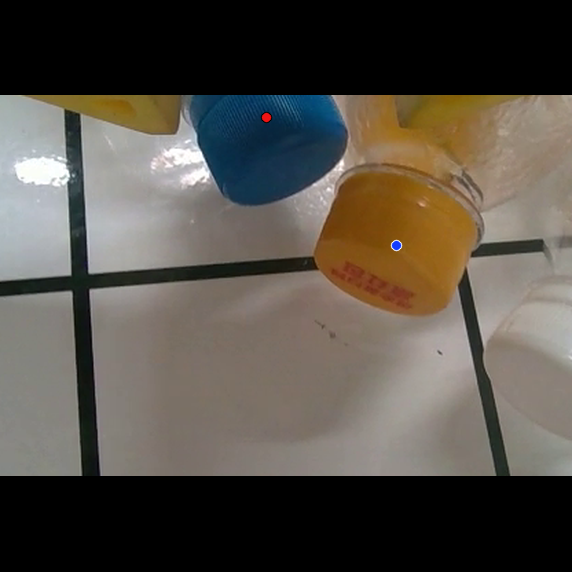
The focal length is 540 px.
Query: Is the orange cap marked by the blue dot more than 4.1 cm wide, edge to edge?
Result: No
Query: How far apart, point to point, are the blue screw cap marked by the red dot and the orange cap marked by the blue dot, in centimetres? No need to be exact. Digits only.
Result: 4
